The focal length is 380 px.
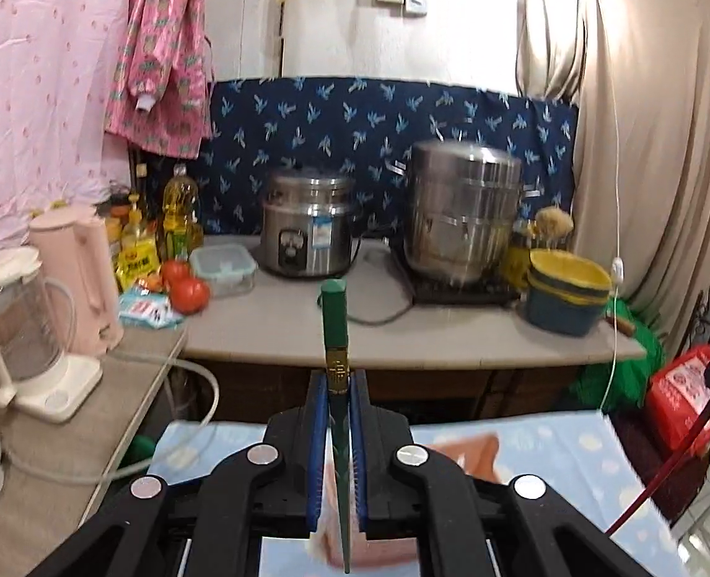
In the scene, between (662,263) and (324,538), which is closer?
(324,538)

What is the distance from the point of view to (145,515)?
51mm

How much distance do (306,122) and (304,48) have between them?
27.9 cm

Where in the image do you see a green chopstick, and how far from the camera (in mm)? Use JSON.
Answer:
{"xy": [335, 338], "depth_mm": 106}

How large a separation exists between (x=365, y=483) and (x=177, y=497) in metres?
0.04

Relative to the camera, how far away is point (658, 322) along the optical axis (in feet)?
3.64

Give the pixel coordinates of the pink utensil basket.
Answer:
(468, 447)

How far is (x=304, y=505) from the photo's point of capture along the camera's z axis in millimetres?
64

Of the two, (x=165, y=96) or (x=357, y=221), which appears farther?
(x=357, y=221)

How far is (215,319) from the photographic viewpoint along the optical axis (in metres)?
0.76

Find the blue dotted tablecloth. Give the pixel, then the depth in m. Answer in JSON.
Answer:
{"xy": [573, 455], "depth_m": 0.506}

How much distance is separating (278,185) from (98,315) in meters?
0.52

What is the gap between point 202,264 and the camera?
0.85m

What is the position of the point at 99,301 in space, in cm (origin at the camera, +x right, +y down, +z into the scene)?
(-41.0, 2.3, 51.5)

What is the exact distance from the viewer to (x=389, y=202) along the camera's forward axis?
1.20 meters

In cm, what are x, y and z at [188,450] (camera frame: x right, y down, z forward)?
(-24.0, 23.9, 48.3)

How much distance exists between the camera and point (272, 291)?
901 millimetres

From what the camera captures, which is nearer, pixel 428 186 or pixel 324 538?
pixel 324 538

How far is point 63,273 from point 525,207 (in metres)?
1.21

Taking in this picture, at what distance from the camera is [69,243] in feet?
1.52
